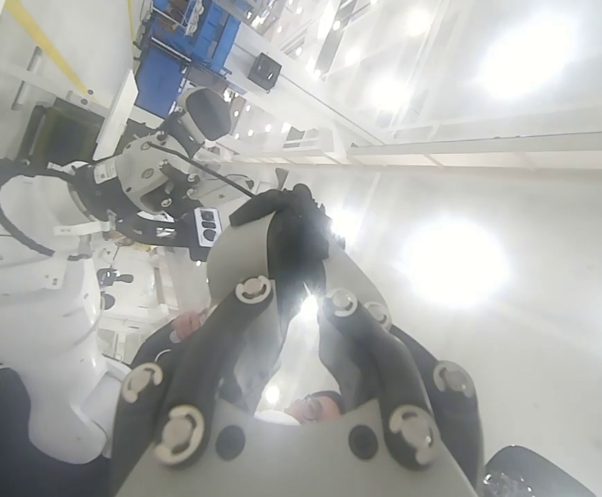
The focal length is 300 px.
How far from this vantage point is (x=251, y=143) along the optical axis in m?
6.927

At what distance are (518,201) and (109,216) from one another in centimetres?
351.4

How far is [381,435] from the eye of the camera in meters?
0.067

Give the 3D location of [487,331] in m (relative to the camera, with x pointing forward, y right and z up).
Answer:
(2.919, 1.738, -0.753)

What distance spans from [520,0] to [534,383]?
12.788 feet

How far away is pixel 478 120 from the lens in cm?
332.1

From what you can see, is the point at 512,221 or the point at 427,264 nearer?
the point at 512,221

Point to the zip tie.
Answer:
(201, 168)

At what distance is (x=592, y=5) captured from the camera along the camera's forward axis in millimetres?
2572

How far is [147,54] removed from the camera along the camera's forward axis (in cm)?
477.7

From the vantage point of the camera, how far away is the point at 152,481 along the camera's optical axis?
0.198ft

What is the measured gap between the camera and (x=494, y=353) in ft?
9.272

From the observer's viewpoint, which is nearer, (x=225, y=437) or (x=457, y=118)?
(x=225, y=437)

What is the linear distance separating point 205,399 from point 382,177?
488.1 centimetres

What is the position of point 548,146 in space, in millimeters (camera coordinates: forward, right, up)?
(2549, 2133, 887)

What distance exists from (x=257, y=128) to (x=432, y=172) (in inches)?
172.39

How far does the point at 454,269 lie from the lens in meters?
3.326
